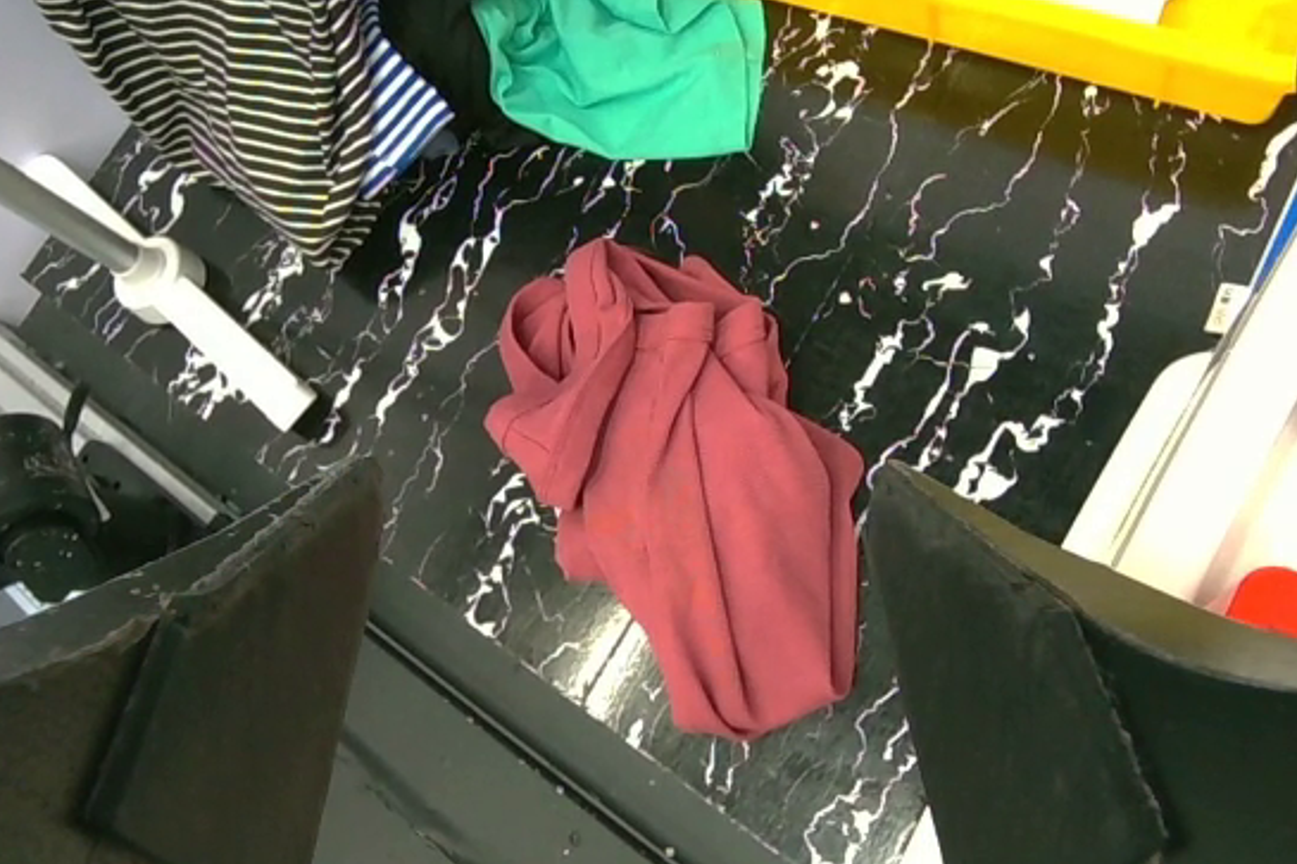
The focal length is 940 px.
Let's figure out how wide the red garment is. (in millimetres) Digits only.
140

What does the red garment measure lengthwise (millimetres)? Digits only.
254

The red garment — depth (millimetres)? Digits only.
436

